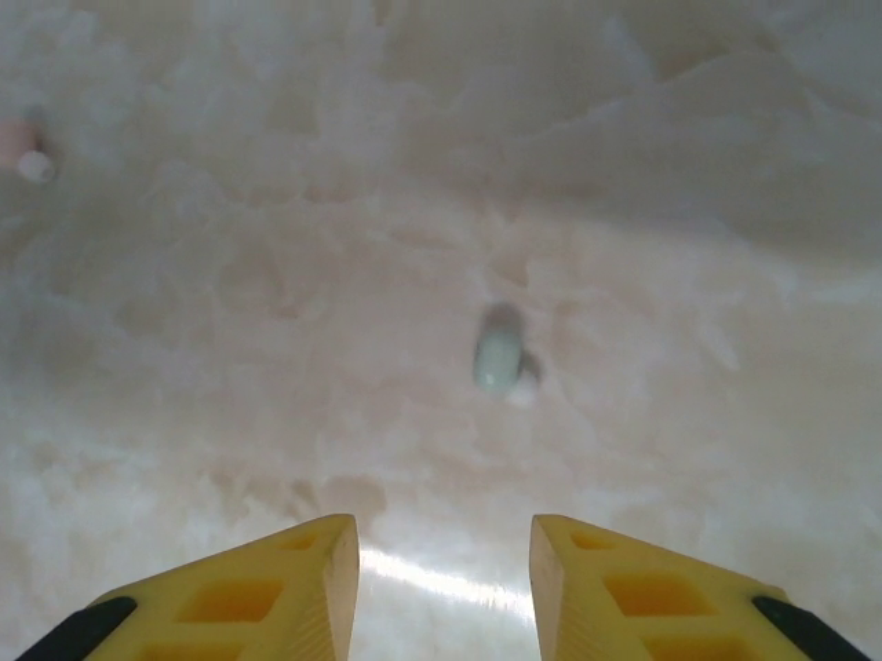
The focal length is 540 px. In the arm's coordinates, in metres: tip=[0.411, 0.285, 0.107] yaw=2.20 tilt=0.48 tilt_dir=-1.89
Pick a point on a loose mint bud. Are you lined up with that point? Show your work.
Loose mint bud: pixel (496, 351)
Where the gripper would land: (524, 421)
Offset right in the image ≈ -0.008 m
Offset up in the image ≈ 0.025 m
Image right, in the arm's axes = (cos(yaw), sin(yaw)) = (cos(2.20), sin(2.20)) = (-0.589, 0.808)
Image up, in the arm's axes = (-sin(yaw), cos(yaw)) = (-0.808, -0.589)
Move = offset right × image right + offset up × image up = -0.008 × (-0.589, 0.808) + 0.025 × (-0.808, -0.589) = (-0.015, -0.021) m
New position = tip + move = (0.411, 0.285) + (-0.015, -0.021) = (0.396, 0.264) m
Distance to move = √((-0.015)² + (-0.021)²) = 0.026 m
Lined up (within 0.02 m)? 0.026 ≥ 0.02, so no
